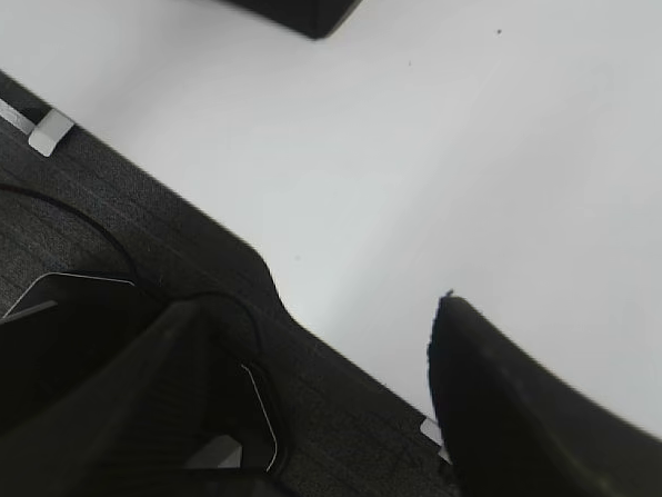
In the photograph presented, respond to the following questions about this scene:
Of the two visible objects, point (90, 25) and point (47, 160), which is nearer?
point (90, 25)

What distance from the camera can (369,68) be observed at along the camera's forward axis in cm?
39.9

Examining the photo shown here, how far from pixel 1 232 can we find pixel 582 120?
115.6 centimetres

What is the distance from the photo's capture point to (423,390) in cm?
35.1

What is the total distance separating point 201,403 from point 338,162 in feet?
0.937

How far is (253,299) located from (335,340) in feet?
2.509

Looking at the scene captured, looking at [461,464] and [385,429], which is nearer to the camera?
[461,464]

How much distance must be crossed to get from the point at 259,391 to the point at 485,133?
2.624 feet

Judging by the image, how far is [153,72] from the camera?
40.2 cm

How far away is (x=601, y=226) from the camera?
0.370 m

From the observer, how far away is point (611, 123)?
385 millimetres

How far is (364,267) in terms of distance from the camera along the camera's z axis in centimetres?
36.8

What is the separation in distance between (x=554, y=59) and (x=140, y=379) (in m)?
0.398

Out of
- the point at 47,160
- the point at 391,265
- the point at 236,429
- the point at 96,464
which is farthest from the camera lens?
the point at 47,160

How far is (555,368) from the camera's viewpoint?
0.352 meters

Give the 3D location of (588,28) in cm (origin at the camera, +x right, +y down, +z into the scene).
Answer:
(18.9, -16.2, 40.1)

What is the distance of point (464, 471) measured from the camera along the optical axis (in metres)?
0.103

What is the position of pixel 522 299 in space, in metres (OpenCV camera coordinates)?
(0.126, 0.033, 0.361)

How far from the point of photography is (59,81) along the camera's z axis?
0.403 m

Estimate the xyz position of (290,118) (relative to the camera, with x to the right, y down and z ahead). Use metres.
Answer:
(-0.029, -0.094, 0.392)

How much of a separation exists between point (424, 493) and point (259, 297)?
481 mm

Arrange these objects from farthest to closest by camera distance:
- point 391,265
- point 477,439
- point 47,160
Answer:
point 47,160 → point 391,265 → point 477,439

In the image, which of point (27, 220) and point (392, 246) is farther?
point (27, 220)
